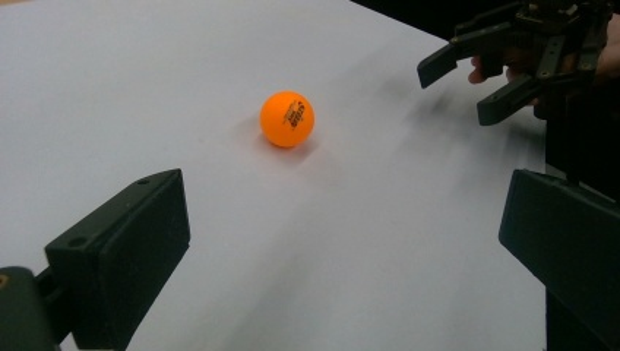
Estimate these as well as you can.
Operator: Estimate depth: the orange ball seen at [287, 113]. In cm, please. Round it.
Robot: 22cm
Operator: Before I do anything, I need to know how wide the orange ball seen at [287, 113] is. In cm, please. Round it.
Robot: 4cm
